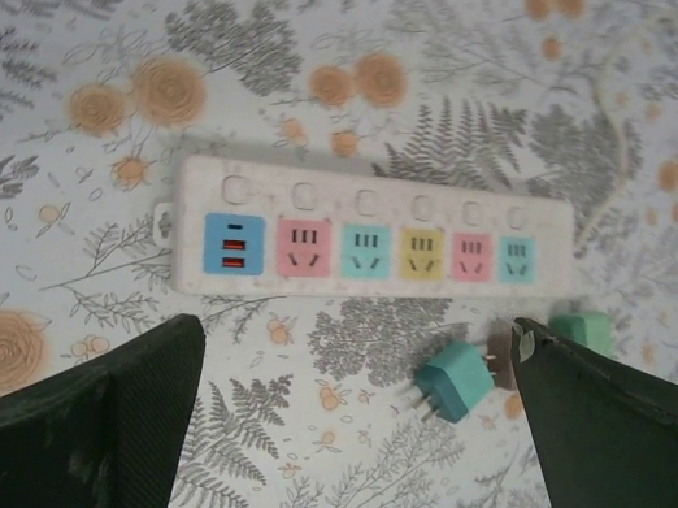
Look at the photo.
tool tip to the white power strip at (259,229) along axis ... 123 mm.
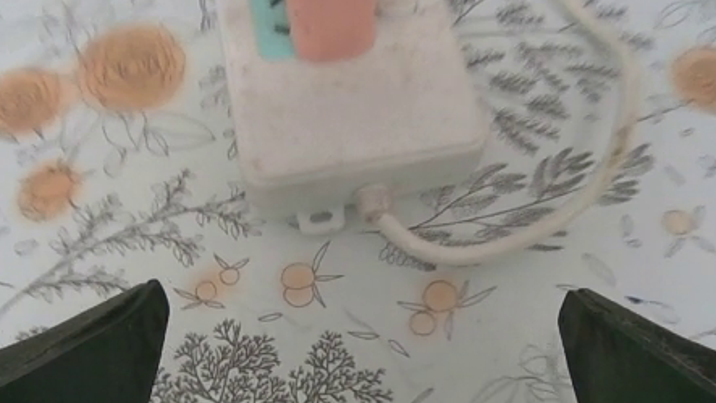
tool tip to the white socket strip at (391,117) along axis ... 72 mm.
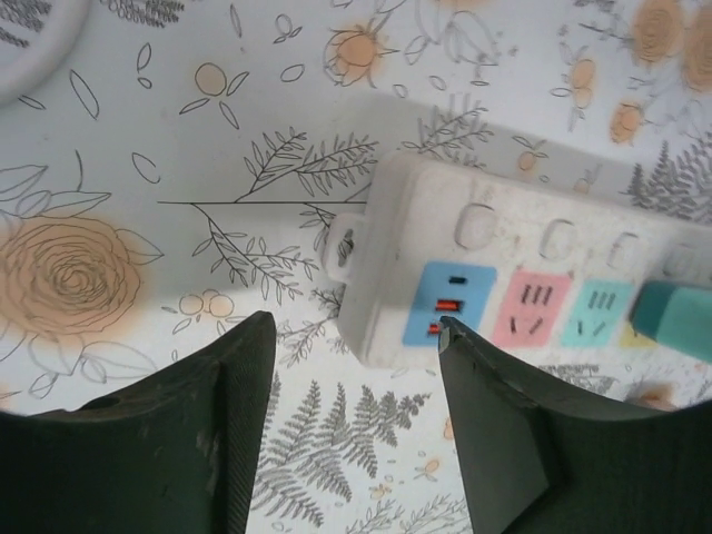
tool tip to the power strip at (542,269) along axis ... 31 mm.
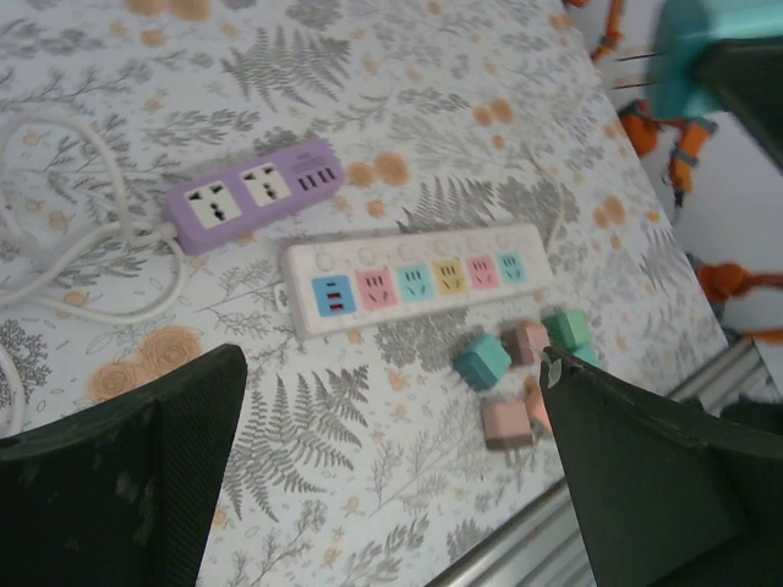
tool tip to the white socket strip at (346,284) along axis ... 194 mm.
